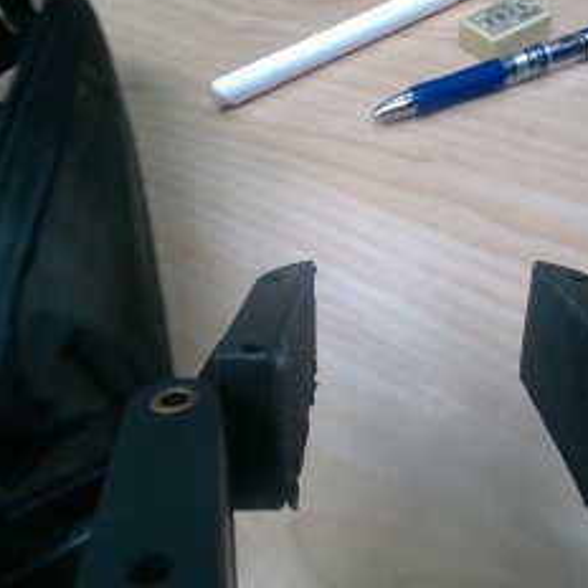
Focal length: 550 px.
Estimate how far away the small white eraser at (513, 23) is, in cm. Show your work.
True size ≈ 3.8 cm
Endpoints: (463, 42), (548, 11)
Apparent size = sqrt((548 - 463)^2 + (42 - 11)^2) = 90 px
Depth = focal length * true size / apparent size = 550 * 3.8 / 90 = 23.2 cm
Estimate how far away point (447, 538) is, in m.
0.131
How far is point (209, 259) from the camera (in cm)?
19.1
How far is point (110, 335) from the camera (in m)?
0.119
